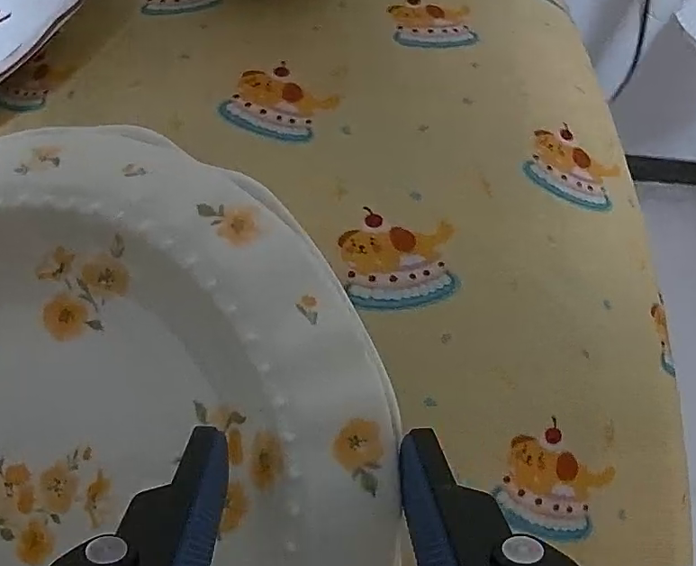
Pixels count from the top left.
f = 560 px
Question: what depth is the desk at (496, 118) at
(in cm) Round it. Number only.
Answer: 20

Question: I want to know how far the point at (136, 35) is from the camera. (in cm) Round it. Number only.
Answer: 21

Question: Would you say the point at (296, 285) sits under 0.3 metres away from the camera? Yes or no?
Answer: yes

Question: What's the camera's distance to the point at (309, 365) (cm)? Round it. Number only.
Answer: 12

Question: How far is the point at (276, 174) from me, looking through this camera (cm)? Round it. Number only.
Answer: 19

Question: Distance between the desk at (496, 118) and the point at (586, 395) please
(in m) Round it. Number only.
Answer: 0.11

